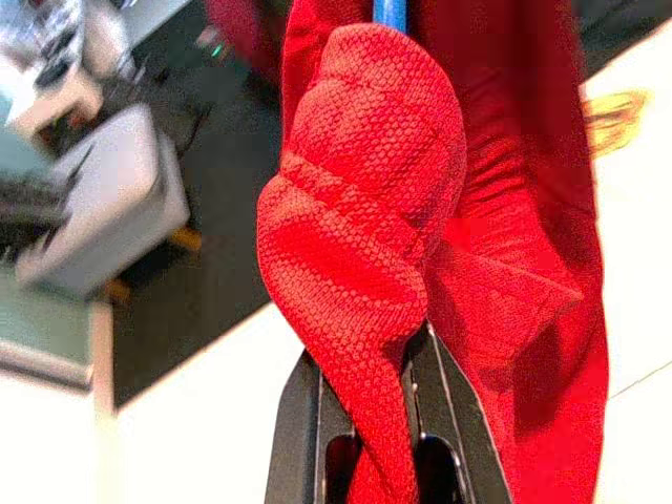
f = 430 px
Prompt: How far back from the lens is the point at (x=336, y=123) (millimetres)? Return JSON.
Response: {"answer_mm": 77}

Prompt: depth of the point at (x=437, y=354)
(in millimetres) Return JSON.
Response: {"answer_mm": 75}

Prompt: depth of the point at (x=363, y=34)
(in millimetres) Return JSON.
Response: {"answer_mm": 80}

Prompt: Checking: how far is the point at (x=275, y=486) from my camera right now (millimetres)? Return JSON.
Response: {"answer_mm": 60}

